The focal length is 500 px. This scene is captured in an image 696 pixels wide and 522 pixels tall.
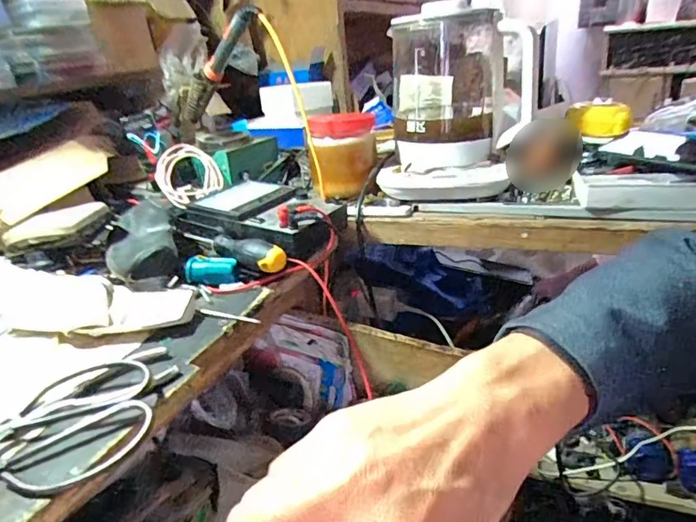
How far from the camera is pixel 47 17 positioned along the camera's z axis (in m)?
0.60

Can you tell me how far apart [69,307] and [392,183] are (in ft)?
1.24

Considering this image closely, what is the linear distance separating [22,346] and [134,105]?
1.459 feet

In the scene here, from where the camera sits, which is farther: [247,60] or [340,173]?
[247,60]

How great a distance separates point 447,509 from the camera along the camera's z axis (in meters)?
0.20

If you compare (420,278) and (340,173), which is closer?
(340,173)

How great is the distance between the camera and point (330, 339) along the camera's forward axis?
0.57 m

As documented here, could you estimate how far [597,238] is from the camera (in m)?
0.53

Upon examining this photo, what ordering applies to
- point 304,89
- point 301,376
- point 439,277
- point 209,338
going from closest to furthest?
point 209,338 → point 301,376 → point 304,89 → point 439,277

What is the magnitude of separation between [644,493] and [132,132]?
85.7 centimetres

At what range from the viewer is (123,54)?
0.73 meters

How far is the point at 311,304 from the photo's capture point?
637 mm

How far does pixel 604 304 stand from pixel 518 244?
0.27 metres

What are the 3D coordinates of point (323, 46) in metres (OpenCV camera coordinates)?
(-0.055, -0.481, 1.125)

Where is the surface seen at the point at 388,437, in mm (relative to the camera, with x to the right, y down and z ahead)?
(18, 79, 225)

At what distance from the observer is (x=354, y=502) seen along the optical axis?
0.20 m

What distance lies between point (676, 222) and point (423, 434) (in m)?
0.43

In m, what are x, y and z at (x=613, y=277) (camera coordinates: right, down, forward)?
(0.172, 0.011, 0.326)

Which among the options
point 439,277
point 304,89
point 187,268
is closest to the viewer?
point 187,268

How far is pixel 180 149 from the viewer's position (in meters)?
0.73

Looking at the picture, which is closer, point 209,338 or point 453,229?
point 209,338

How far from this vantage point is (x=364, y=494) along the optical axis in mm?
199

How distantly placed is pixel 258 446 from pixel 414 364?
7.24 inches
